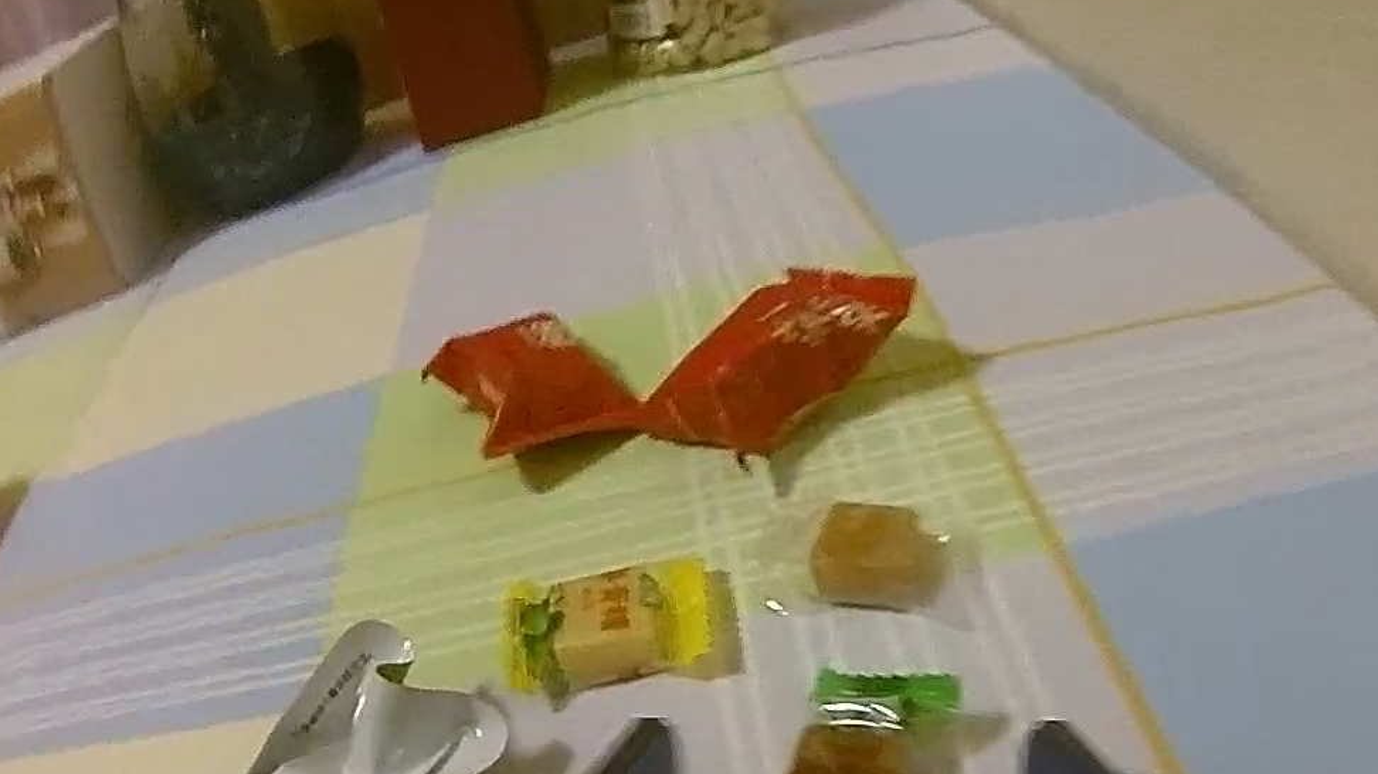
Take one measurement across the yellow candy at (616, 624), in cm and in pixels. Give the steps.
Physical size: about 2.4 cm
Endpoints: (609, 570), (625, 682)
Apparent size = sqrt((625 - 609)^2 + (682 - 570)^2) = 113 px
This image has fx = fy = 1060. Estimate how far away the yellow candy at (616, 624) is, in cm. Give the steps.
Distance = focal length * physical size / apparent size = 1060 * 2.4 / 113 = 22.5 cm
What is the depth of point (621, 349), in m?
0.32
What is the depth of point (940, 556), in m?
0.23
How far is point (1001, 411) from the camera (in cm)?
26.5
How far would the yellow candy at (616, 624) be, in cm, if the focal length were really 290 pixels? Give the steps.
Distance = focal length * physical size / apparent size = 290 * 2.4 / 113 = 6.2 cm
